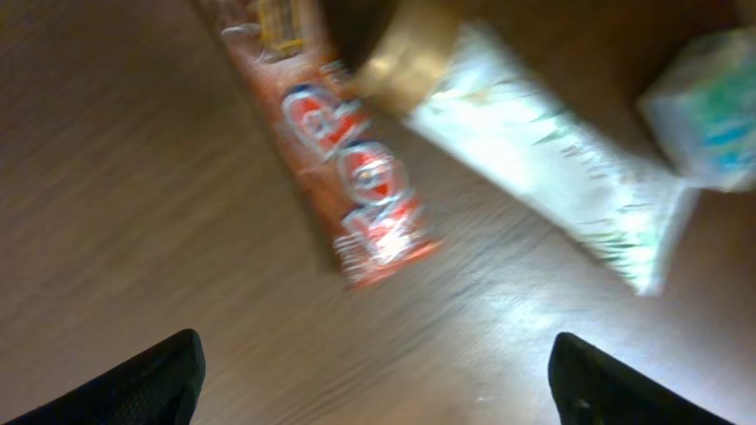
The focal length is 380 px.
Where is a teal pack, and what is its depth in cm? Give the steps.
Pixel: (709, 106)
Endpoints: (696, 40), (696, 184)
Size in the image = 184 - 40 = 144 px
True size ≈ 8.4 cm
Distance = focal length * true size / size in the image = 380 * 8.4 / 144 = 22.2 cm
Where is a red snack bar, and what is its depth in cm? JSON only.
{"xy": [353, 177], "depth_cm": 18.2}
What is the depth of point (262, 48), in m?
0.169
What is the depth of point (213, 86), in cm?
17.8
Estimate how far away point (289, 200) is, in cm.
19.4
